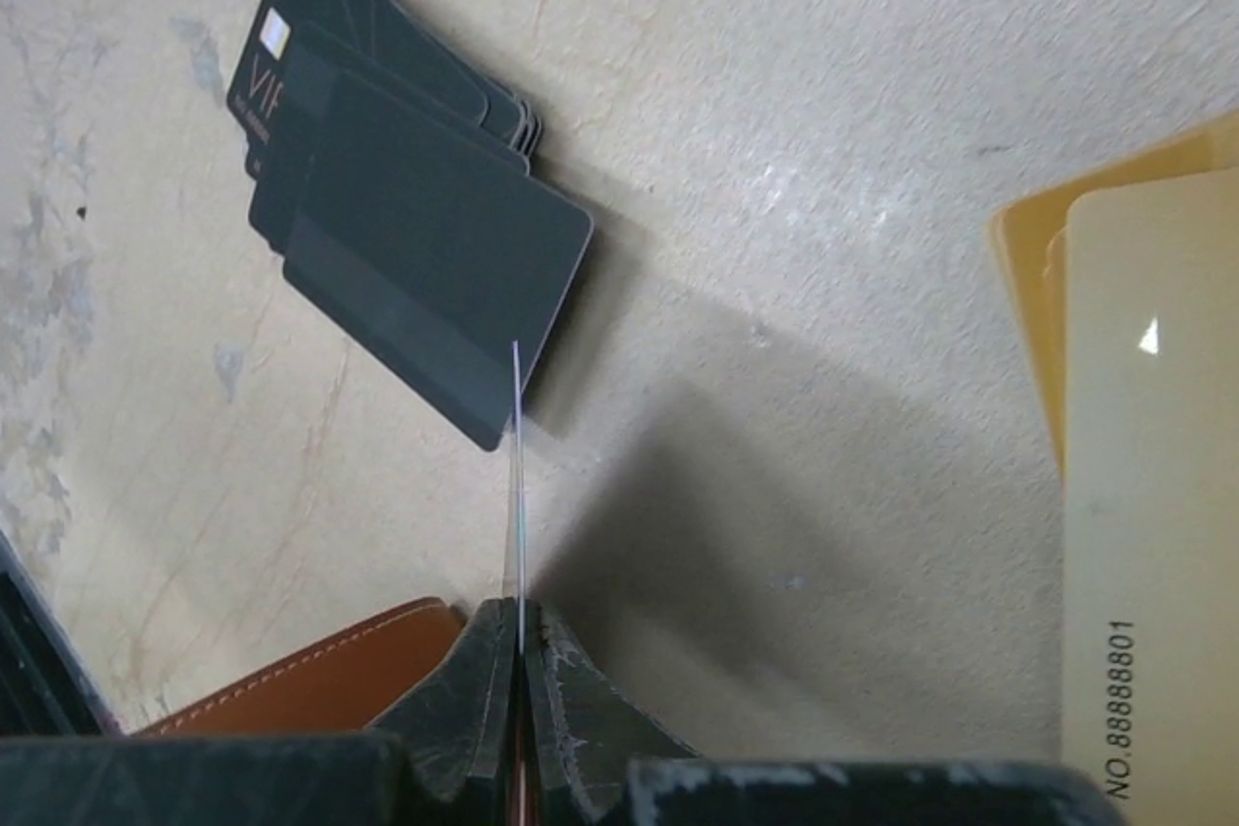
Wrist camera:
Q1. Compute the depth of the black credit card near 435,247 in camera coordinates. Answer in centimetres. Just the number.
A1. 18.2

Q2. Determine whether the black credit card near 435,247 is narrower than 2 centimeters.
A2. No.

